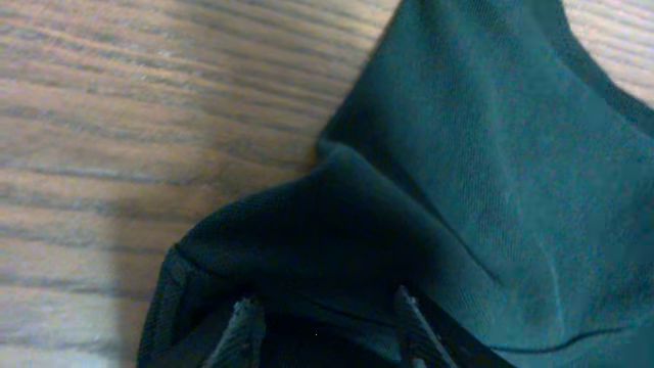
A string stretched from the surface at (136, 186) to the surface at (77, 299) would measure 3.3 cm.
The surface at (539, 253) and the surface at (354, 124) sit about 8.8 cm from each other.
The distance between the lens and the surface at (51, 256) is 8.6 cm.
